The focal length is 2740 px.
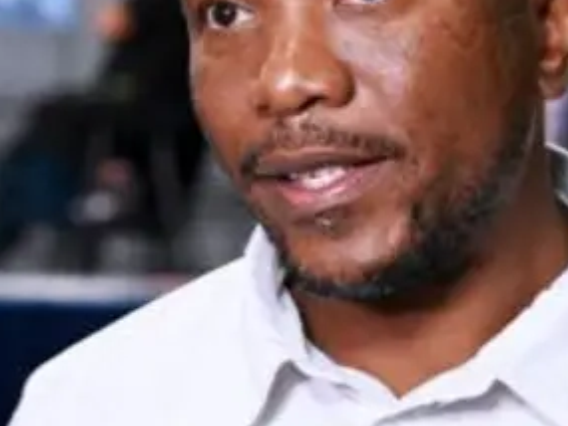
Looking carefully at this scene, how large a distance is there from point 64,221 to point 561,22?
6719 millimetres

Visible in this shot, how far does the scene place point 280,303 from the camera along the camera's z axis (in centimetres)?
162

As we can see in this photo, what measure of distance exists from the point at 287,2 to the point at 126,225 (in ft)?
21.8

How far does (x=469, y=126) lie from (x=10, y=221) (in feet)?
22.4

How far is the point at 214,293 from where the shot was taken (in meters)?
1.69

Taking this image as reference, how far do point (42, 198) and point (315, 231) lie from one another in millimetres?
6851

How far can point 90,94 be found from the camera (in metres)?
8.53

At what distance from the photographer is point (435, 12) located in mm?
1530

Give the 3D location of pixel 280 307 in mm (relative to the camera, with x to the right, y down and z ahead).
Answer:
(-2, 56, 1617)

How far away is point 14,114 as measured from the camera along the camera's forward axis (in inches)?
484

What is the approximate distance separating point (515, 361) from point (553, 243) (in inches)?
4.7

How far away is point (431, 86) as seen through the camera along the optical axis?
4.97 feet

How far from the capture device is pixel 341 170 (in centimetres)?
149

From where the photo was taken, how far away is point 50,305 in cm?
245

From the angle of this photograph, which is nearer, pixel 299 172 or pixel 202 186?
pixel 299 172

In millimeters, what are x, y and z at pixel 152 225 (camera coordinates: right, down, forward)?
(-401, 39, 8389)

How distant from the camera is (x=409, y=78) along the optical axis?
1.51 metres

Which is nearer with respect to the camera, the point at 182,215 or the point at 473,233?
the point at 473,233

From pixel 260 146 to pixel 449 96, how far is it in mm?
111

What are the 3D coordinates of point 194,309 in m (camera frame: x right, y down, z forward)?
(-0.05, 0.06, 1.68)
